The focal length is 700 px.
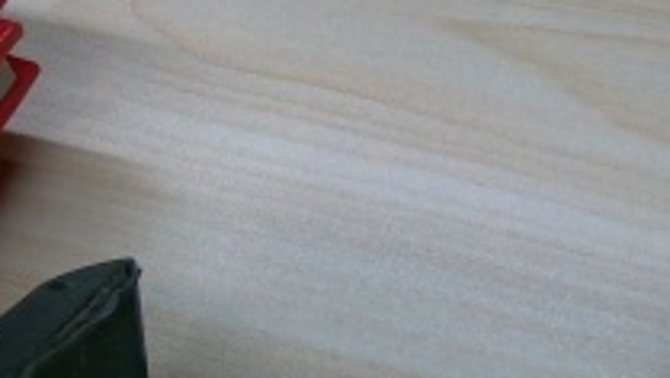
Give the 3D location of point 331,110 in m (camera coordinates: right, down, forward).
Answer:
(0.000, -0.014, 0.124)

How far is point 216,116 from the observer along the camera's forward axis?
0.125 m

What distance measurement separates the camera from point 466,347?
98mm

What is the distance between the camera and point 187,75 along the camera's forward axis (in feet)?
0.430

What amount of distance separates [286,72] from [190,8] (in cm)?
2.6

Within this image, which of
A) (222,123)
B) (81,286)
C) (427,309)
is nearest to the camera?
(81,286)

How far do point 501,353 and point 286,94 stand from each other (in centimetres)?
5.9

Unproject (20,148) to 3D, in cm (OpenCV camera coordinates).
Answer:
(-5.4, -0.7, 12.4)

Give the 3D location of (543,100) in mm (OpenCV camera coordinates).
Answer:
(37, -15, 121)

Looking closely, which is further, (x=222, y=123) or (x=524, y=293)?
(x=222, y=123)

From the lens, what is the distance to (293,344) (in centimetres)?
10.0

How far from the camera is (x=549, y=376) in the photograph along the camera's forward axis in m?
0.094

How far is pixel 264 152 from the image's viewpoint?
4.72 inches

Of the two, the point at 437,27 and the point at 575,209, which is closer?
the point at 575,209

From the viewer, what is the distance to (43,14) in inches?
5.61

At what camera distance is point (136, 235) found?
113mm

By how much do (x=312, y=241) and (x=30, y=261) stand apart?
0.045 metres

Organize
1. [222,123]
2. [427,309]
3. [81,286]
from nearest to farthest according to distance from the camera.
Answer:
1. [81,286]
2. [427,309]
3. [222,123]

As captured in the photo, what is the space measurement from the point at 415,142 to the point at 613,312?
1.67 inches

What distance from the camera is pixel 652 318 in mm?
98

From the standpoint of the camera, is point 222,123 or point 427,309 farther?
point 222,123

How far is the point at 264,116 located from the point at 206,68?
0.64 inches
